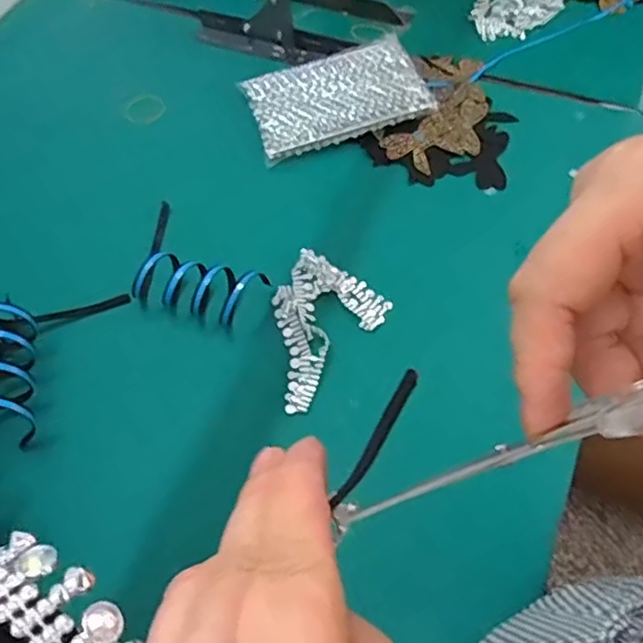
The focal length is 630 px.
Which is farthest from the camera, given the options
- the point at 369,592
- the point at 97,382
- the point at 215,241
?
the point at 215,241

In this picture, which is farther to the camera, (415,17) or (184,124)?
(415,17)

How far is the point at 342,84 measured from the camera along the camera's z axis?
30.68 inches

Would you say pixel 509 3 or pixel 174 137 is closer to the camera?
pixel 174 137

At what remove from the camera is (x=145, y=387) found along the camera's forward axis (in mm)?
612

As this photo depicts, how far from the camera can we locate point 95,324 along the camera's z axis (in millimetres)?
650

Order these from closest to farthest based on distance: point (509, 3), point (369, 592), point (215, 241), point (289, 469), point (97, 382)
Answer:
1. point (289, 469)
2. point (369, 592)
3. point (97, 382)
4. point (215, 241)
5. point (509, 3)

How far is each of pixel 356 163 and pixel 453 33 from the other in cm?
28.7

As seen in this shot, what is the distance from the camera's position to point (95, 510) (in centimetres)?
53.1

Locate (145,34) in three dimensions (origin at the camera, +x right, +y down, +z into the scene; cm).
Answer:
(-25.1, -40.9, 90.0)

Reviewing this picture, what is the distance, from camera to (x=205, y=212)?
2.501 feet

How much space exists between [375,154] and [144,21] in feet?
1.408

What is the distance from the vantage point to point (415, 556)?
0.522 metres

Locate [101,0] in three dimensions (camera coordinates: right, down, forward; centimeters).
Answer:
(-33.7, -49.1, 96.6)

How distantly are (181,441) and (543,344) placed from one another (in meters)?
0.470

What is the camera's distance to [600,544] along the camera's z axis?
120.4 centimetres

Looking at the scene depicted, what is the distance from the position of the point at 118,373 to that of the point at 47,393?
0.217ft

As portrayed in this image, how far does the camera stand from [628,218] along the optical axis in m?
0.155

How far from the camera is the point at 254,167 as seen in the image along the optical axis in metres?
0.777

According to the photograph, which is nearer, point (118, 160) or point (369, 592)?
point (369, 592)

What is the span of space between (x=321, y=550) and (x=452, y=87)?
30.33 inches

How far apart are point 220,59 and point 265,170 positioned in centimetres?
20.7

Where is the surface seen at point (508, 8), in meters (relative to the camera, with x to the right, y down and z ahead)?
(0.262, -0.439, 0.885)
